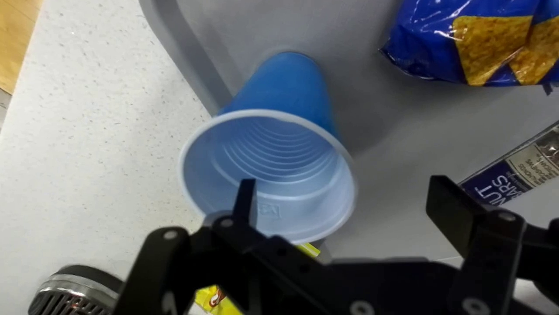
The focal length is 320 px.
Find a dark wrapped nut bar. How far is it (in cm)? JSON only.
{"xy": [515, 175], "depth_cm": 25.8}
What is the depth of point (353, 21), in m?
0.222
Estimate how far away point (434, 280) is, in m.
0.086
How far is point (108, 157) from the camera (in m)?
0.335
